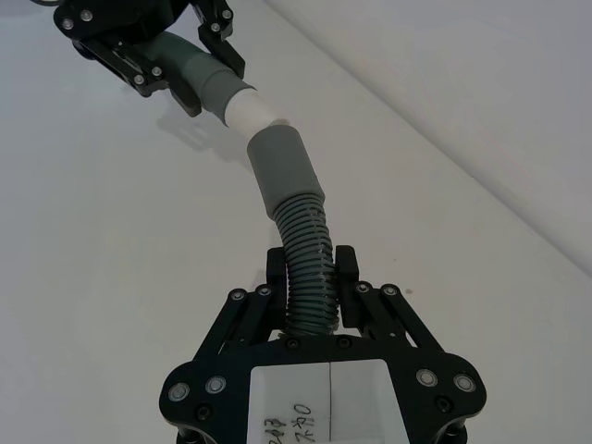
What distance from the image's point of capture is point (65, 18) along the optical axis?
0.579 feet

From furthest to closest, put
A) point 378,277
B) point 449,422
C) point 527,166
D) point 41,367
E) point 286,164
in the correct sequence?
1. point 527,166
2. point 378,277
3. point 41,367
4. point 286,164
5. point 449,422

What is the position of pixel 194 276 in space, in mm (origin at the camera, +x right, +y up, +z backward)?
(-79, -42, -277)

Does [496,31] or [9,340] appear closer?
[9,340]

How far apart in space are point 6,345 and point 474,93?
437 mm

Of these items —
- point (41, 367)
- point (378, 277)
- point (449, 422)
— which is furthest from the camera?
point (378, 277)

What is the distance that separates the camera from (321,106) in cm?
40.3

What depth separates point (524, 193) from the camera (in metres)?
0.355

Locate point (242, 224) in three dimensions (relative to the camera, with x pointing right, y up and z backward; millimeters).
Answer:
(-46, -2, -306)

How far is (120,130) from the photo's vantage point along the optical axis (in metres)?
0.349

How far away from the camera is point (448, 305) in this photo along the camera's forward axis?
0.285 metres

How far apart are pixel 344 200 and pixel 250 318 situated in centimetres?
20.8

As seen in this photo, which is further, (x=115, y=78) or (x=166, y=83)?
(x=115, y=78)

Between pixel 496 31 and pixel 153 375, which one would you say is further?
pixel 496 31

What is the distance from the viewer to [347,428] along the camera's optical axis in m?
0.091

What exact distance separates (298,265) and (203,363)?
6.2 centimetres

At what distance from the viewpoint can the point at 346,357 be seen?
0.110m

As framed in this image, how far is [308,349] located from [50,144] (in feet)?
1.107

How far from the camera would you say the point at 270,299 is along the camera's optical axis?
14.9 centimetres

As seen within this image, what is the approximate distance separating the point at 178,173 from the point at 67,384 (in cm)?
18.2

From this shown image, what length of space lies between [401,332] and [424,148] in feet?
0.968

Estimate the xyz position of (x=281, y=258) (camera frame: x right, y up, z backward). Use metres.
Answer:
(-0.007, -0.016, -0.163)

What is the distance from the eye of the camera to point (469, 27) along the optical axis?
331mm
